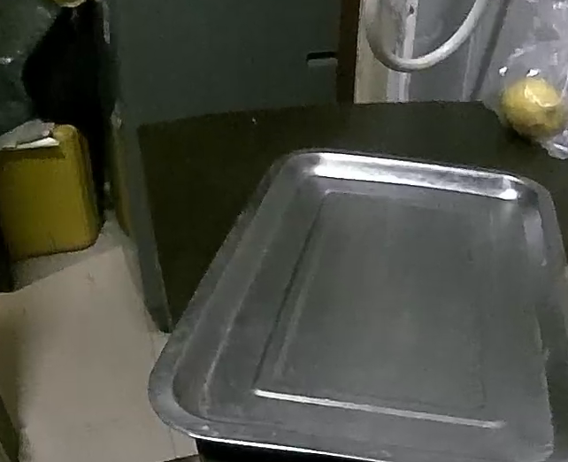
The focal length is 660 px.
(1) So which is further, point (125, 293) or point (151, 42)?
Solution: Point (125, 293).
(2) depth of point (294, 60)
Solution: 4.2 feet.
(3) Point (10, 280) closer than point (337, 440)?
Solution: No.
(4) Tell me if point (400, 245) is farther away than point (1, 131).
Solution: No.
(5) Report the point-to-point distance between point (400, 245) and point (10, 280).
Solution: 5.0 feet.
